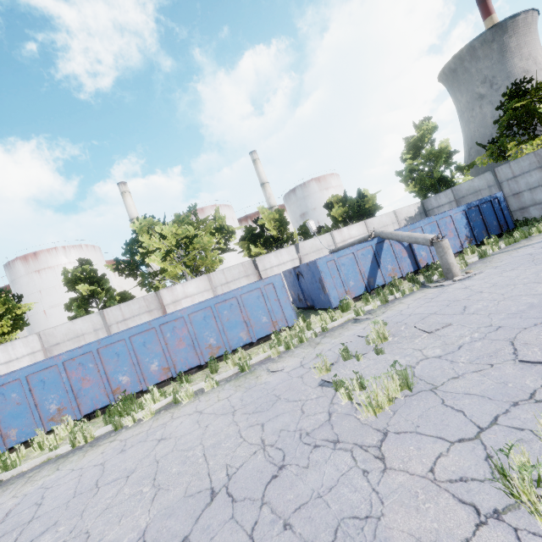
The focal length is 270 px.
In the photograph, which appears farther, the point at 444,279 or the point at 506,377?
the point at 444,279

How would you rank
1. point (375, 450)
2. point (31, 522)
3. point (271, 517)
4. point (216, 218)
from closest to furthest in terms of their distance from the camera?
1. point (271, 517)
2. point (375, 450)
3. point (31, 522)
4. point (216, 218)

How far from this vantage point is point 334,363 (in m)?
5.98

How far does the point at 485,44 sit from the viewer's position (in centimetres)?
7431

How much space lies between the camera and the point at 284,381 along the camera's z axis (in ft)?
20.3

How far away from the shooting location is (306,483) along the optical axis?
3143 millimetres

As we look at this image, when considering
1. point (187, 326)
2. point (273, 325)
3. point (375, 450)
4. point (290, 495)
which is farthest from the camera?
point (273, 325)

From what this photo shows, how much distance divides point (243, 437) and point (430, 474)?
287cm

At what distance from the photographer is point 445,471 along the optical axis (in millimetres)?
2672

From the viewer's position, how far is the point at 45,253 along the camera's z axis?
131 ft

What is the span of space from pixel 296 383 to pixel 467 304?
4.74m

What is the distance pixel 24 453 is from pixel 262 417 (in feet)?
24.4

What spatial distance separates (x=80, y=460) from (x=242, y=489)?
4.84 metres

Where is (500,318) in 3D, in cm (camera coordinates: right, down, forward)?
(461, 94, 543)

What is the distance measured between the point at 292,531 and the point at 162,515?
1904 millimetres

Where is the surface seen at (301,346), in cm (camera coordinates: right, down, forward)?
(94, 231, 827)

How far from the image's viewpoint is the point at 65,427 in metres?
8.13

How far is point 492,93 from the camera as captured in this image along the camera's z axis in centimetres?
7606

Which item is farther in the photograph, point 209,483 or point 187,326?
point 187,326

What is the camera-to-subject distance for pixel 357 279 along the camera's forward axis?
11.6m

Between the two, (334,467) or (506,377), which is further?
(506,377)

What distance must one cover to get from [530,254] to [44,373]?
16.2 metres

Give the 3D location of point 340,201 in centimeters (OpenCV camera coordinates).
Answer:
(649, -641, 2516)
